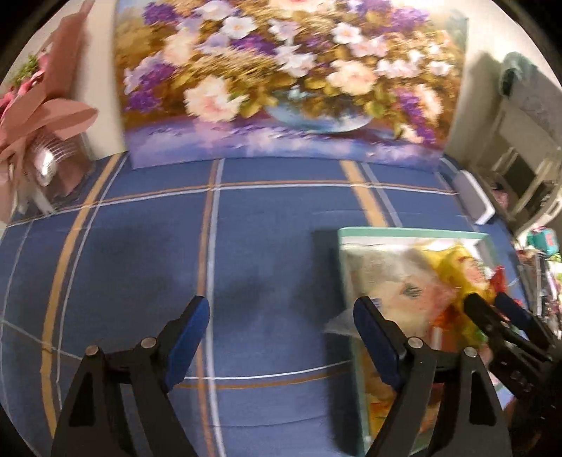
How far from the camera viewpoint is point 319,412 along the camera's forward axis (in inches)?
5.40

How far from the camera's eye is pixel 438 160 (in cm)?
34.1

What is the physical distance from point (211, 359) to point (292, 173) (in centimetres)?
25.7

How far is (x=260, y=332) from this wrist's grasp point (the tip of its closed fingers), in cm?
6.7

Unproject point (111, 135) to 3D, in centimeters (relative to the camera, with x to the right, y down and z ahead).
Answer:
(-33.7, -21.1, 29.2)

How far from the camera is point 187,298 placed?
18.7 cm

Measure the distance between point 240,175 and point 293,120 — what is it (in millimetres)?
114

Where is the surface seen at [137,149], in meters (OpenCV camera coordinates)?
(-0.232, -0.149, 0.269)

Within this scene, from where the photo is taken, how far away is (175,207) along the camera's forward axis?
0.250m

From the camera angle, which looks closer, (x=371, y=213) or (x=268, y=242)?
(x=268, y=242)

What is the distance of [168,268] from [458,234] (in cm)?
37.8

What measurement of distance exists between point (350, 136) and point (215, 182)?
223mm

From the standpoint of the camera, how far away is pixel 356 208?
272 mm

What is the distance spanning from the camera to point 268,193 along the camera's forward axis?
27.5 centimetres

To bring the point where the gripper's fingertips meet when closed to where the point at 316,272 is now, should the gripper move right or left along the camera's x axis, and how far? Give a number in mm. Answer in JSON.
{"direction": "right", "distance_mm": 37}

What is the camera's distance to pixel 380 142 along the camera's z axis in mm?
315

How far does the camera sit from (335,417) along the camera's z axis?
134mm

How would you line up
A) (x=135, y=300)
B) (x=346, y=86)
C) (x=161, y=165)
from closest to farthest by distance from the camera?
(x=135, y=300) → (x=346, y=86) → (x=161, y=165)

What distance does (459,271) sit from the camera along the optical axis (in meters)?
0.164

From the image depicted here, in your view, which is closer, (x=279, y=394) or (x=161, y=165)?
(x=279, y=394)

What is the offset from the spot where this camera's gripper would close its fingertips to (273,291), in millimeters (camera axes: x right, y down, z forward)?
(-7, 12, 70)

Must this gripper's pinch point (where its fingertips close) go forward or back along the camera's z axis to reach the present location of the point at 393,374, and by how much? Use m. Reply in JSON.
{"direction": "back", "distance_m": 0.070}

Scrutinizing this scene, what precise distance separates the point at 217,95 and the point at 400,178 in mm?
326

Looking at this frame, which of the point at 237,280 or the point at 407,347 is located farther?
the point at 237,280

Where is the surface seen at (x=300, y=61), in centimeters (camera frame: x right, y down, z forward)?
(2.7, -24.5, 21.7)

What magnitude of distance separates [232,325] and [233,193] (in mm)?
167

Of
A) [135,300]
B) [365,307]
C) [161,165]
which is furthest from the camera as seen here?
[161,165]
